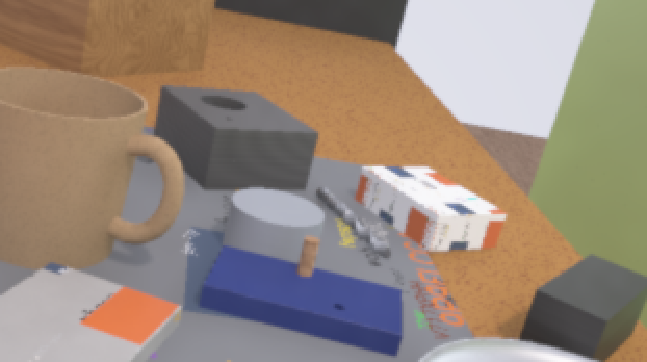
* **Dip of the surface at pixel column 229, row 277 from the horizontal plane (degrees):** 0
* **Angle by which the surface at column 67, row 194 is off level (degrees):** 85
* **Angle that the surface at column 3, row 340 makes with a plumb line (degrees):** 90
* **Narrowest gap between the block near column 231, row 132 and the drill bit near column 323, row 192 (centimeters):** 1.1
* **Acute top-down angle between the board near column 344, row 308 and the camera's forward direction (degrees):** 90
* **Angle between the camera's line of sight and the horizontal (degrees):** 18
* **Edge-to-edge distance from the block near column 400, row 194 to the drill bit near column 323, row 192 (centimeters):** 2.2
